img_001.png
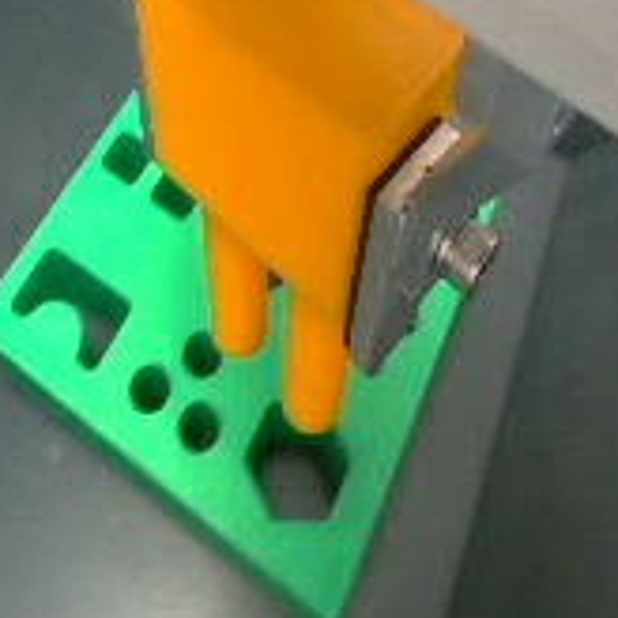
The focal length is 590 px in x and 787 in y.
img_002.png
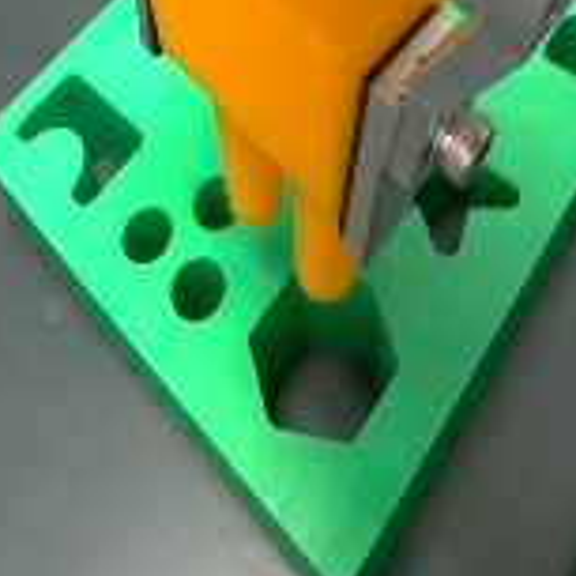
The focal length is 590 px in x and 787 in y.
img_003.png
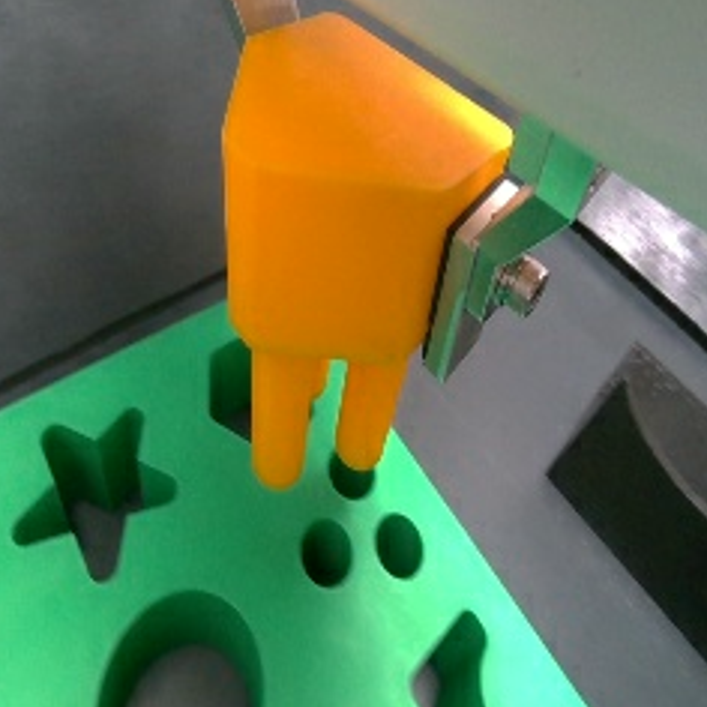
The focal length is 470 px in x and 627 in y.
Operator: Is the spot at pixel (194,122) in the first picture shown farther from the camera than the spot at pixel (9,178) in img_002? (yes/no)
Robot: No.
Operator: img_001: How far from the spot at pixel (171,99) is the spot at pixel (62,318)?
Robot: 8 inches.
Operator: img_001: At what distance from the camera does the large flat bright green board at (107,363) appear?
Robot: 12 inches.
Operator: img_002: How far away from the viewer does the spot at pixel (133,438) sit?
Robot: 10 inches.
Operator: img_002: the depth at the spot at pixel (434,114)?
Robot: 4 inches.
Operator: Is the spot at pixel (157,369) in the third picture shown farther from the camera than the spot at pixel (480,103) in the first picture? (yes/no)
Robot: Yes.
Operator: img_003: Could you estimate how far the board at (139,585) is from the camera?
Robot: 6 inches.
